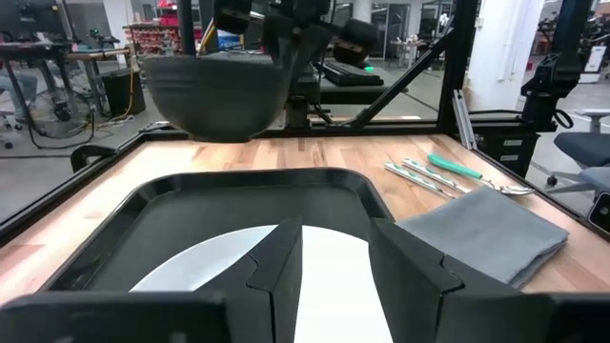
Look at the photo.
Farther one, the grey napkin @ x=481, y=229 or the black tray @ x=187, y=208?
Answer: the black tray
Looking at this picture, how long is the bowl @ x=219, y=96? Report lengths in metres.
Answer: 0.120m
